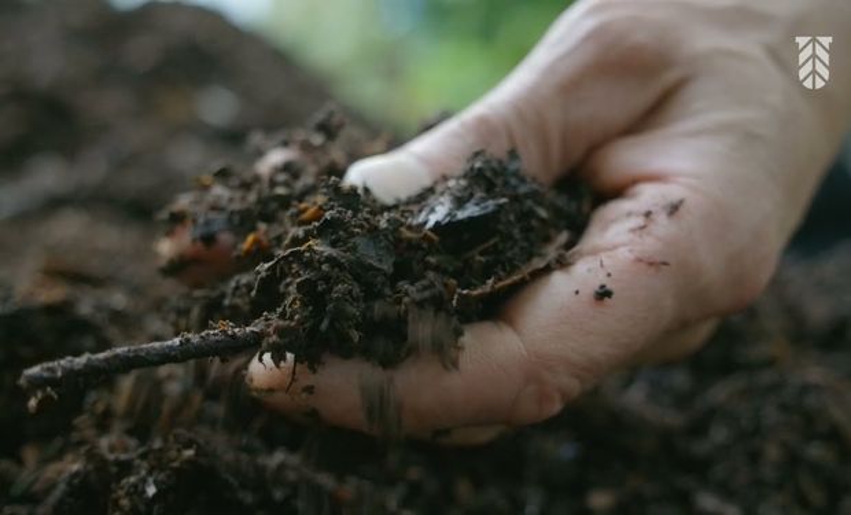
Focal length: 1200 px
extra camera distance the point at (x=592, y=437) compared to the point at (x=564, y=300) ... 3.2in
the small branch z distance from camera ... 8.2in
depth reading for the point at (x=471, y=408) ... 8.8in
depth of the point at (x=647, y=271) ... 9.3in
